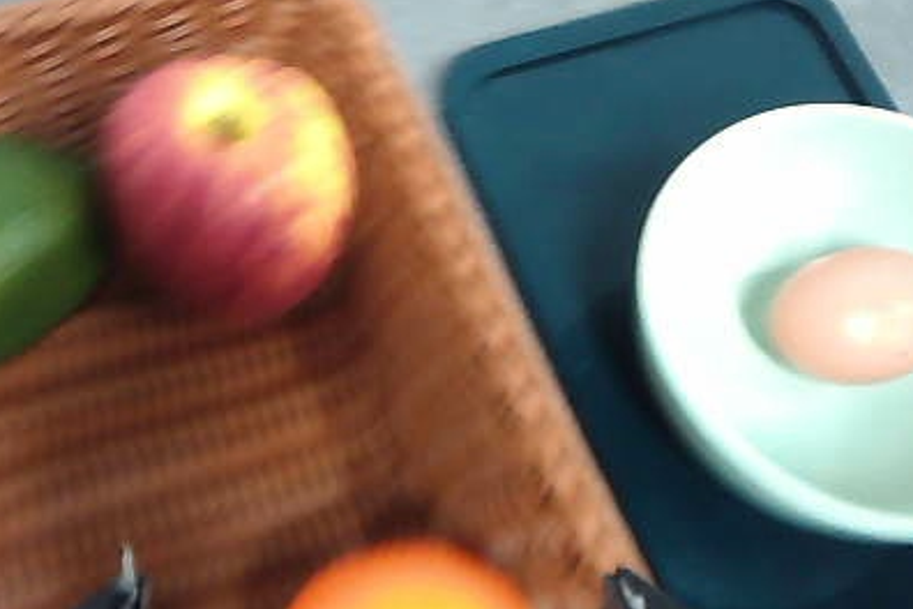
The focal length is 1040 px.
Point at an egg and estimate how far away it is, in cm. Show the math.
Position in the image: (865, 314)
Endpoints: (864, 247), (864, 381)
Size in pixels = 381 - 247 = 134 px
Physical size: about 4.7 cm
Depth = focal length * physical size / size in pixels = 1040 * 4.7 / 134 = 36.5 cm
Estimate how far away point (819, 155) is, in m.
0.35
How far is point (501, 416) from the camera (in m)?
0.29
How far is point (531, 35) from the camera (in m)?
0.40
